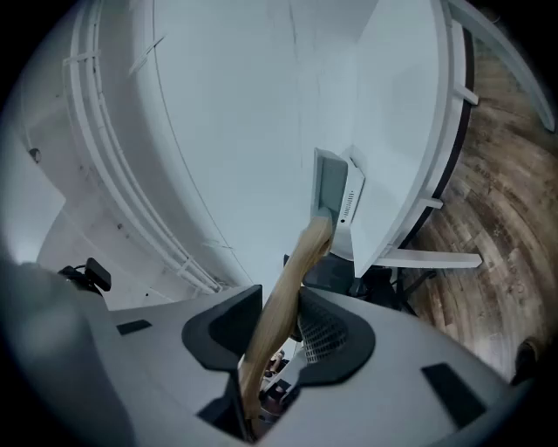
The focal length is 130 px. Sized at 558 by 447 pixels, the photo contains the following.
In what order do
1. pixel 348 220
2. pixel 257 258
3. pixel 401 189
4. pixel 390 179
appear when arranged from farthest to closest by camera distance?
pixel 257 258
pixel 348 220
pixel 390 179
pixel 401 189

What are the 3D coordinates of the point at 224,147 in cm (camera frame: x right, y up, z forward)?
(-42.6, 56.6, 87.7)

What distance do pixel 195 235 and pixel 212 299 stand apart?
2.532 metres

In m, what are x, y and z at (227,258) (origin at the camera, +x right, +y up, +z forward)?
(-1.003, -0.692, 2.361)

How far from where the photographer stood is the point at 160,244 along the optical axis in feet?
4.720

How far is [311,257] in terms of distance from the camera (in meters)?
0.117

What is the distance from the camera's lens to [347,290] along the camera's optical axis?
1085 millimetres

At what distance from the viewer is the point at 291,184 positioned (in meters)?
0.954

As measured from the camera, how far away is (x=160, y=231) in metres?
1.391

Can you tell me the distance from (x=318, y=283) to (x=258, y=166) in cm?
124.9

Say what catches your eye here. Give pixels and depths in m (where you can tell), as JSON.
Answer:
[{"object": "handle", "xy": [282, 297], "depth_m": 0.100}, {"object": "stove", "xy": [352, 205], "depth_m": 0.547}, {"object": "pan", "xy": [330, 189]}]

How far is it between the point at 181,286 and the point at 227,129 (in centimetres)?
339.3

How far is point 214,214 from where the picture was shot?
1502 mm

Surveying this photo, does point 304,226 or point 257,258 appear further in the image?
point 257,258

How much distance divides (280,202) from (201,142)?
2.723 ft

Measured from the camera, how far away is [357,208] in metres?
0.560

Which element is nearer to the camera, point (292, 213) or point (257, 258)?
point (292, 213)

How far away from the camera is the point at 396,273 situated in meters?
0.881
